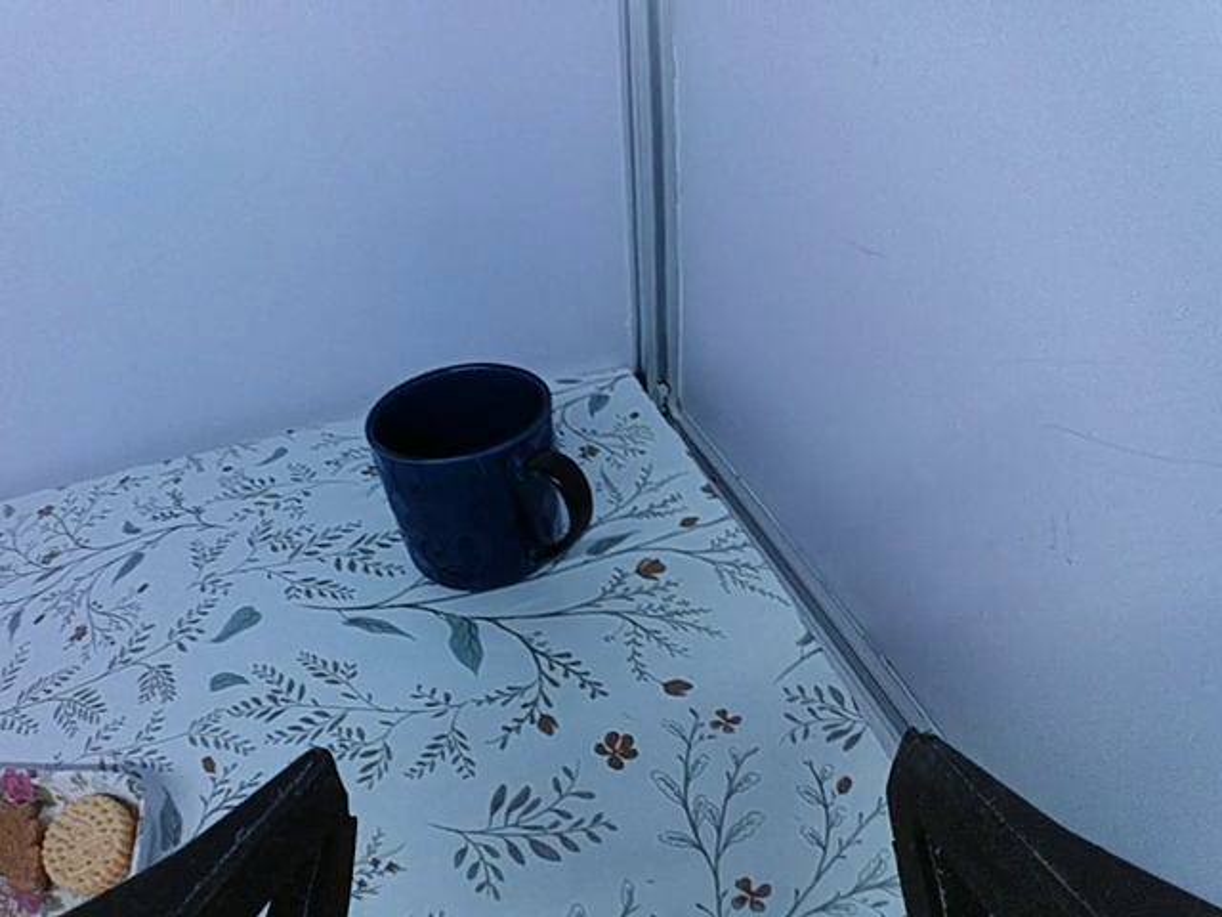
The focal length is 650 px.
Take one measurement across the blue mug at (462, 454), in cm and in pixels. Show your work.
Actual size ≈ 11.4 cm
Edge pixels: (452, 367), (479, 589)
Size in the image = √((479 - 452)² + (589 - 367)²) = 224 px
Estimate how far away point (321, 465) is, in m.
0.42
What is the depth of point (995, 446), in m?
0.21
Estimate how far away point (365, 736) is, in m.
0.24
